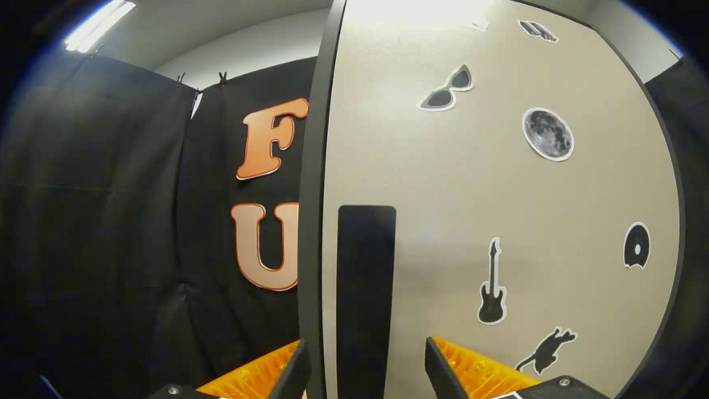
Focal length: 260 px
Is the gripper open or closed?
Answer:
It's open.
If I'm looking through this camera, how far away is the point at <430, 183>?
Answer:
15.5 cm
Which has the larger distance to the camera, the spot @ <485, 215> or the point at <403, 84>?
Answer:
The point at <403, 84>
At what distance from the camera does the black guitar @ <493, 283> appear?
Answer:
13.6 cm
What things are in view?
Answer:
A pale panel with a black vertical strip and stickers including sunglasses, a moon and a guitar, plus black curtains, orange letters, a ceiling light and the gripper's orange fingers.
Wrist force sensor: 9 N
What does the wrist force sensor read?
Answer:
9 N
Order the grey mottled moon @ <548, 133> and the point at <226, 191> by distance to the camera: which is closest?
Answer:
The grey mottled moon @ <548, 133>
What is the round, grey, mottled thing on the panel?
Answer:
It's a sticker of the moon.
